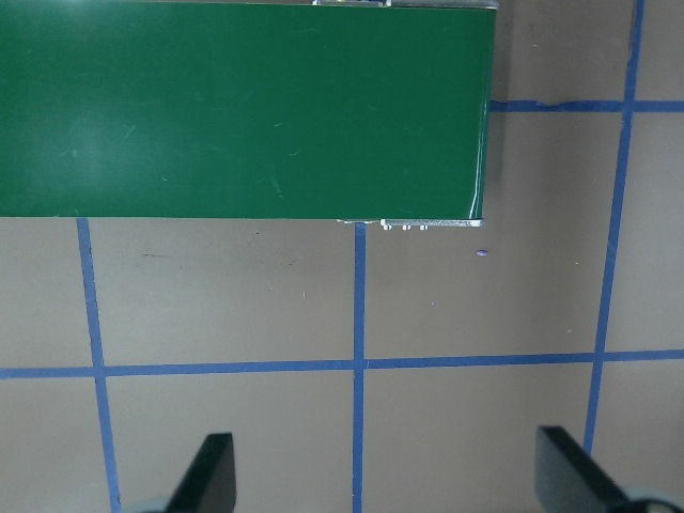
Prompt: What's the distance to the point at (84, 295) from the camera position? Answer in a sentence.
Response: The image puts the point at (84, 295) at a depth of 17.6 inches.

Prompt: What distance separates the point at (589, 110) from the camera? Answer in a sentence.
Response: The range from the camera to the point at (589, 110) is 17.1 inches.

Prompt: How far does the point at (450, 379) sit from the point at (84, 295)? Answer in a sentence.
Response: The point at (450, 379) lies at a distance from the point at (84, 295) of about 13.9 inches.

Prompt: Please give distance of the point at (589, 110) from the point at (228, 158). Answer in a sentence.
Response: Going straight from the point at (589, 110) to the point at (228, 158) covers 12.4 inches.

